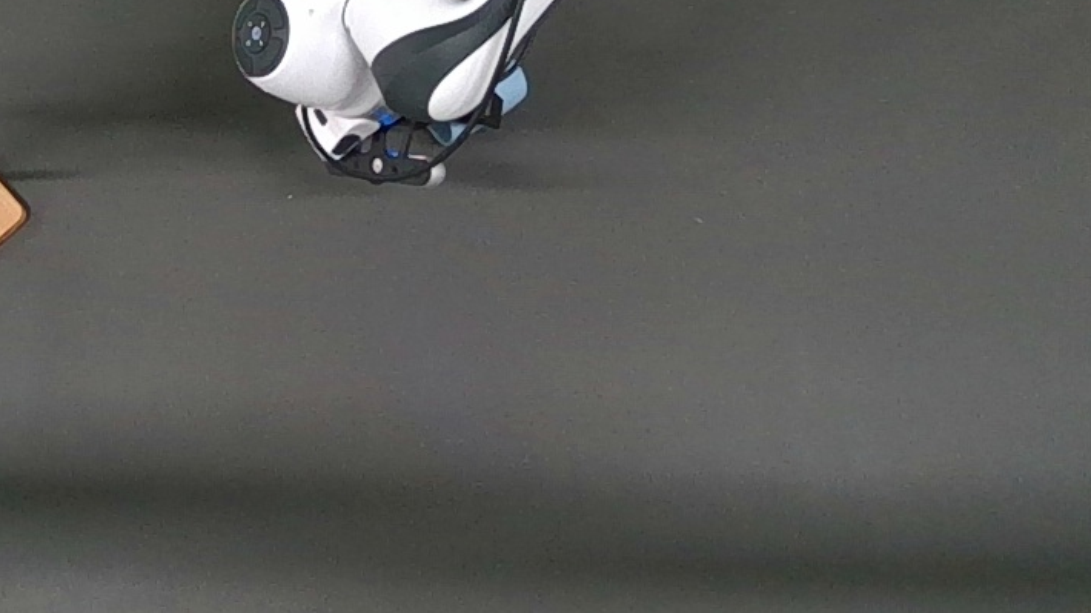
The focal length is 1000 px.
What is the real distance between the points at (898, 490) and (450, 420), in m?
0.437
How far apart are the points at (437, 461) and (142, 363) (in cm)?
32.4
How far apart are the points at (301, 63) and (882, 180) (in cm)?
67.2
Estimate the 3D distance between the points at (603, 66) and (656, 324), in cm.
30.0
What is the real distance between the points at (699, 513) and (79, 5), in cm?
89.0
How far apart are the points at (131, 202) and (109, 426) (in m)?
0.242
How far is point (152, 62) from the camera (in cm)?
117.1
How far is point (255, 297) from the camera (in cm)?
106.9
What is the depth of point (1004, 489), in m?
0.967
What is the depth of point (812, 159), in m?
1.092
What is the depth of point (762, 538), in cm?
96.3
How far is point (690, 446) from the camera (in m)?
0.997
